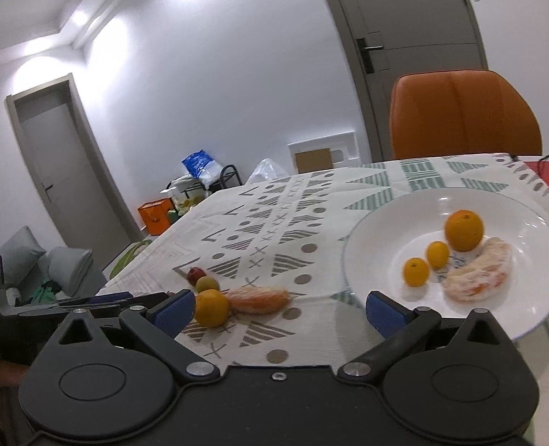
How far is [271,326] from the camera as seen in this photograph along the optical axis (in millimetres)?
229

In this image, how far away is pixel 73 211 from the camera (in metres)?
2.063

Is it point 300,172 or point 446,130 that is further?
point 300,172

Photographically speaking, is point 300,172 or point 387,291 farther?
point 300,172

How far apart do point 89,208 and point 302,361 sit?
2.803 metres

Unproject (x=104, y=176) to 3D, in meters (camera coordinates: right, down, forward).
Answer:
(-1.736, -0.487, 2.298)

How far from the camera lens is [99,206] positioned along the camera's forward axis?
92.33 inches

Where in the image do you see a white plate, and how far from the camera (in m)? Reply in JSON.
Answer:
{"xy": [379, 224], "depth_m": 0.257}

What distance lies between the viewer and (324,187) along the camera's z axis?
1.451 ft

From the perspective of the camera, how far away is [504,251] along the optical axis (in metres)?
0.166

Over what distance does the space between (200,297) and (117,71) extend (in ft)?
8.482

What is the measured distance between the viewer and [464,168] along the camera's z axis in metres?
0.348

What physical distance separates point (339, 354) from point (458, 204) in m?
0.201

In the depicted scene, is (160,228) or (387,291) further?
(160,228)

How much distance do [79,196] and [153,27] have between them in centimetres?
172.4

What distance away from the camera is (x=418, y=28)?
1.057 metres

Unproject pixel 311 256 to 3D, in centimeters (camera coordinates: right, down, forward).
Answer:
(4.1, 3.8, 29.5)

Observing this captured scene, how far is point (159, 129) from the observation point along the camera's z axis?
2.056 metres
